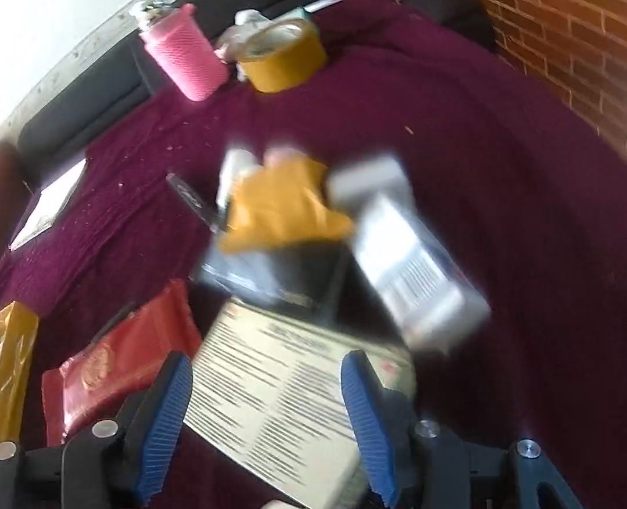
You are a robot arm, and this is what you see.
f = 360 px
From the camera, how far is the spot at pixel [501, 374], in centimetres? ~14.8cm
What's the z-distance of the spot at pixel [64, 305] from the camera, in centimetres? ~33.4cm
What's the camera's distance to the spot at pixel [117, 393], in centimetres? ~20.8cm
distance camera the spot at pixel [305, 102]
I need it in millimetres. ~356mm
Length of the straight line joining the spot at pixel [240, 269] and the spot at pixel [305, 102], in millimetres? ~224mm
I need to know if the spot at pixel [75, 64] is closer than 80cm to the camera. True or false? false
